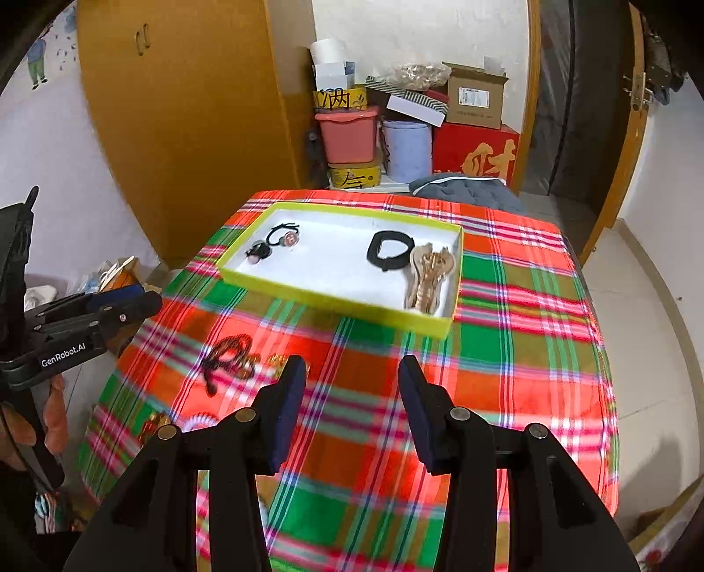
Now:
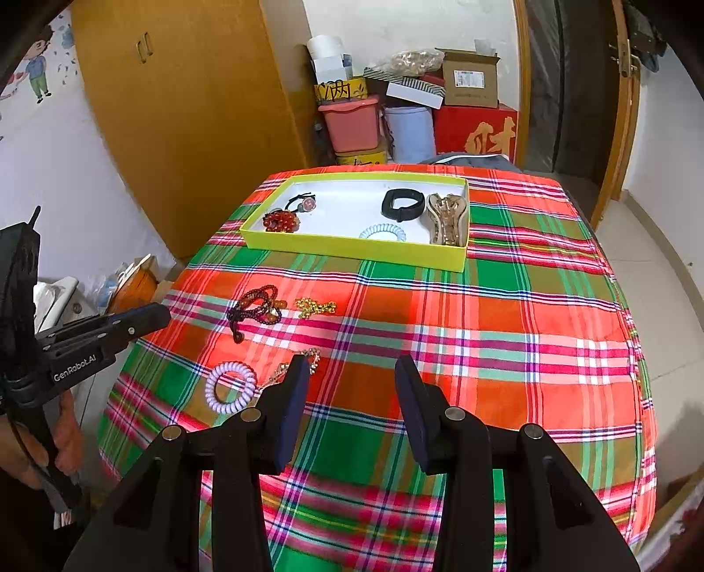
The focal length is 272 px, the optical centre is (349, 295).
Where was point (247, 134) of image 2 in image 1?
[238, 140]
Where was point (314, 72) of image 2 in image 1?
[314, 78]
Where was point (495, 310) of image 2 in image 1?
[474, 383]
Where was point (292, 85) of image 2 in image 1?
[289, 88]
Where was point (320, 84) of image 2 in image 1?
[319, 91]
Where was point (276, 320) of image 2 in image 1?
[249, 376]
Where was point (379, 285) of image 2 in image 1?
[356, 348]
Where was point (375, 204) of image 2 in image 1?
[361, 246]
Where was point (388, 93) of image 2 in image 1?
[389, 105]
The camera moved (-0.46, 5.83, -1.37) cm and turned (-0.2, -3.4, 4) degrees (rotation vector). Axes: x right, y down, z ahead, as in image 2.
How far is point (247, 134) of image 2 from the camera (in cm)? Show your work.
Same point in image 1: (238, 140)
Lens distortion: too large to triangulate
Depth by eye ≈ 68.9 cm
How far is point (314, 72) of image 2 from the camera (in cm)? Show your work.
Same point in image 1: (314, 78)
Lens distortion: too large to triangulate
Depth by eye ≈ 77.7 cm
